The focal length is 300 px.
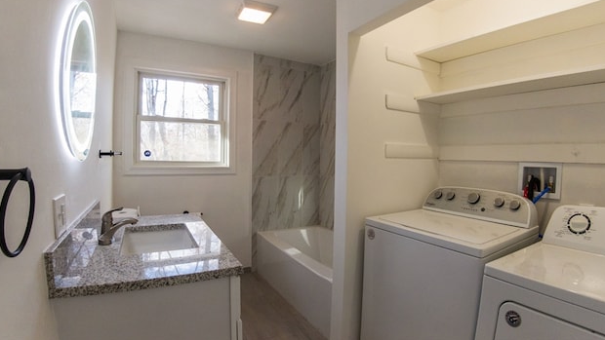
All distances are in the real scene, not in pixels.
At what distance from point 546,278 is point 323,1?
204 centimetres

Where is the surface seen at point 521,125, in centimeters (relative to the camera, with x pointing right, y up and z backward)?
(122, 25, -163)

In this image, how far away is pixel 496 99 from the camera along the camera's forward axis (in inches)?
68.1

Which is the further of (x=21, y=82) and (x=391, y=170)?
(x=391, y=170)

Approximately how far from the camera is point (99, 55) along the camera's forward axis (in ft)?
5.41

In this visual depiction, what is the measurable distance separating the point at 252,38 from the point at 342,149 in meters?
1.74

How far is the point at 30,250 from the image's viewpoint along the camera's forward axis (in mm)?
774

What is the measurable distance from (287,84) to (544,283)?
292 centimetres

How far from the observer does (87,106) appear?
53.0 inches

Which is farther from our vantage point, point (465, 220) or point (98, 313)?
point (465, 220)

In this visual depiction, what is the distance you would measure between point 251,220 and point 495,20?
8.72 feet

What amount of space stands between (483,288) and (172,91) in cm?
292

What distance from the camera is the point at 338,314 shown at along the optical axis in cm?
171

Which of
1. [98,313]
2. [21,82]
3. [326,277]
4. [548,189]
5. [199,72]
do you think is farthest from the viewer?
[199,72]

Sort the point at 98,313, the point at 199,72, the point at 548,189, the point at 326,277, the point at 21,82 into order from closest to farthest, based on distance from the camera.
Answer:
the point at 21,82 < the point at 98,313 < the point at 548,189 < the point at 326,277 < the point at 199,72

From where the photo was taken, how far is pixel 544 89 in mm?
1508

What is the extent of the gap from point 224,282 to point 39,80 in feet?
2.81

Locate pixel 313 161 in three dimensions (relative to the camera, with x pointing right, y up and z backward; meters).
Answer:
(0.14, 0.11, -3.56)

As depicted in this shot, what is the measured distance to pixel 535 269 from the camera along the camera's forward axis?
1.05 metres

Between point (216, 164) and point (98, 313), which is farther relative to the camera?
point (216, 164)

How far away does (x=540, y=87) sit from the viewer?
1.47m

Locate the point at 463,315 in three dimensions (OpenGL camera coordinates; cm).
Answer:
(65, -59, -119)

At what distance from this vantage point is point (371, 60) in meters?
1.68
